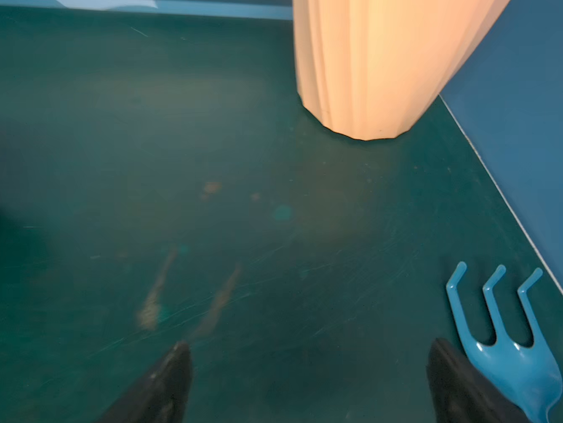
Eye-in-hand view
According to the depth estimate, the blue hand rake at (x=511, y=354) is 0.210 m from the camera.
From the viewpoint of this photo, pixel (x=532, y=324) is 0.223 m away.
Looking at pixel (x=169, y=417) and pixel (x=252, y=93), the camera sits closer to pixel (x=169, y=417).
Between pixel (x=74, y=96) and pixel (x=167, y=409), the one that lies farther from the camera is pixel (x=74, y=96).
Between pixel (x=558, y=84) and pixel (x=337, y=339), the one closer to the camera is pixel (x=337, y=339).
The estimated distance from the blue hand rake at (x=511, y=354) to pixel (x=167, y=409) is 0.250 m.
